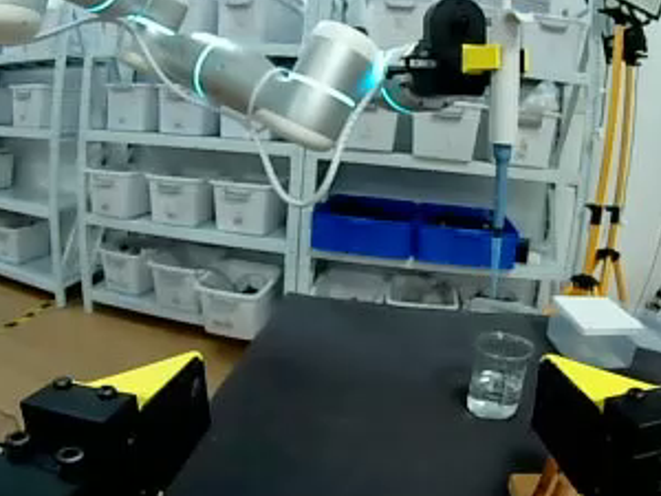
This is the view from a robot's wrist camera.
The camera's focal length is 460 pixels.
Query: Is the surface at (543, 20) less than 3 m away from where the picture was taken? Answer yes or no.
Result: Yes
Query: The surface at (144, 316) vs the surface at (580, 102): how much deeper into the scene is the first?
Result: Something like 0.42 m.
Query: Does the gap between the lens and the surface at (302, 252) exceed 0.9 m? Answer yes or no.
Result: Yes
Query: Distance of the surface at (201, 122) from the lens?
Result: 2.00 m.
